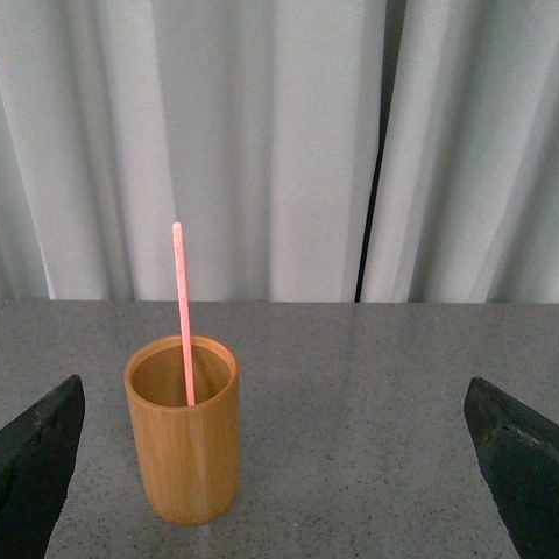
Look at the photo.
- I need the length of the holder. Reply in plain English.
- Taking its longest dimension, the holder measures about 143 millimeters.
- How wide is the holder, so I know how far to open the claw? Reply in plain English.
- From the image, the width of the holder is estimated at 75 millimeters.
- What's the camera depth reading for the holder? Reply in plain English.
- Measured from the camera, the holder is 308 millimeters away.
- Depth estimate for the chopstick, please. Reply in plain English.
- In camera coordinates, the chopstick has a depth of 348 millimeters.
